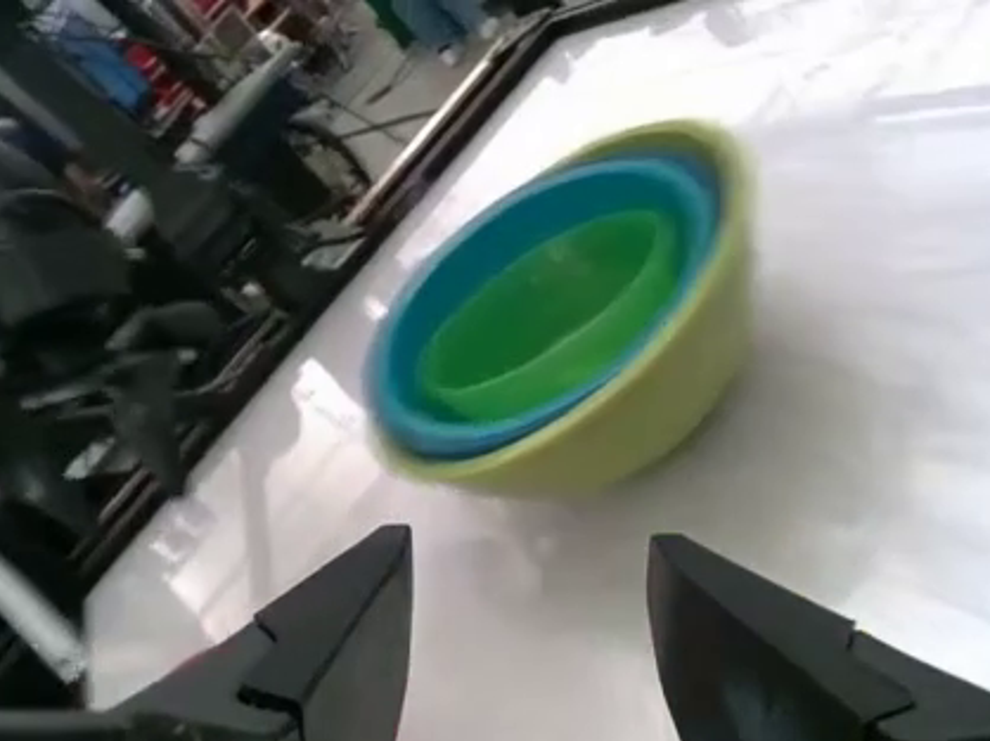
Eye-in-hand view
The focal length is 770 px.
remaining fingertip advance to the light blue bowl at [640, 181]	24 cm
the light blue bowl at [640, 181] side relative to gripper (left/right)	Right
